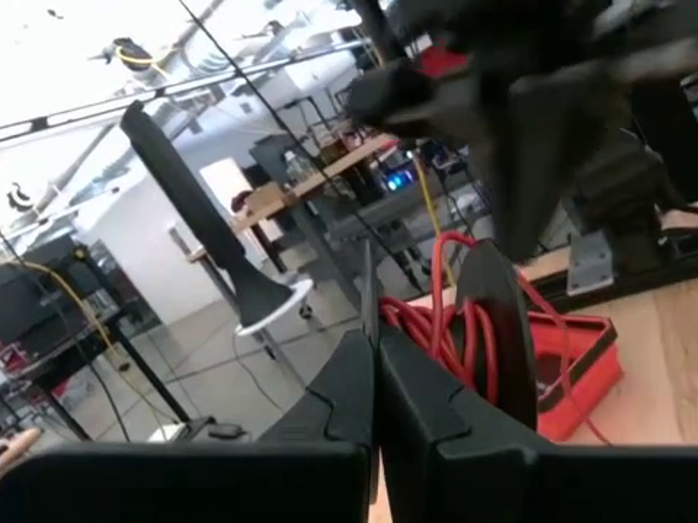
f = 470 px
How much distance lies between point <250, 385> and point <176, 237>, point to point?
1) 2.46 m 2) 4.93 m
1
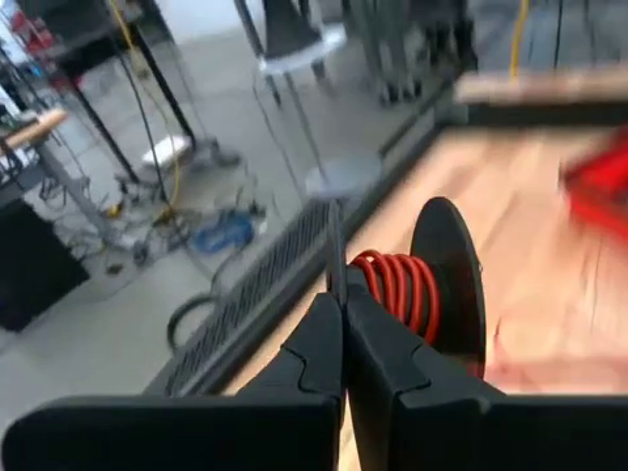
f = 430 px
How much distance lies between point <270, 87> and point <30, 302>, point to point?
1) 2.60 m 2) 5.41 m
1
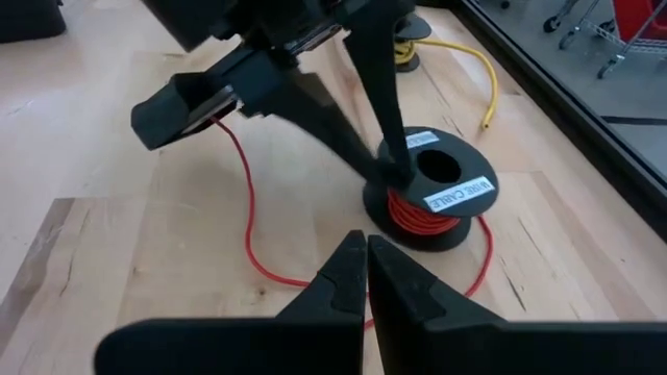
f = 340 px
How much distance lies between point <45, 17> and point <112, 114>, point to point?
1) 0.23 m 2) 0.12 m 3) 0.85 m 4) 0.44 m
2
